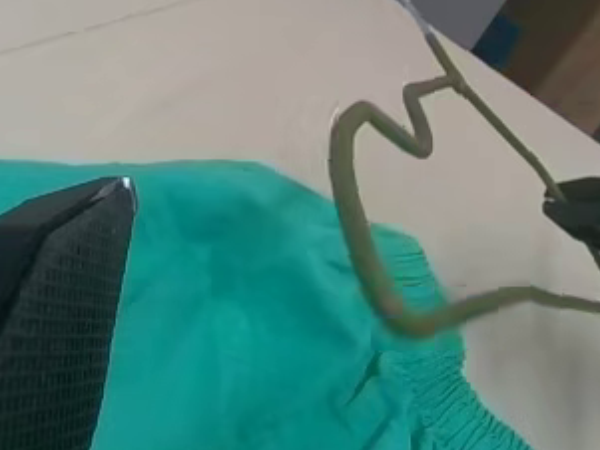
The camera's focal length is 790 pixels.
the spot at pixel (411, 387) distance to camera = 24.7cm
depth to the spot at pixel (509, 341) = 34.5cm
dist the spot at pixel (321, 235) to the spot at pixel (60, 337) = 17.8cm
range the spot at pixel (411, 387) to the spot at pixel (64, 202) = 17.6cm
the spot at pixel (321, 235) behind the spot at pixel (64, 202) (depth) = 16.6cm
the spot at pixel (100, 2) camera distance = 39.5cm
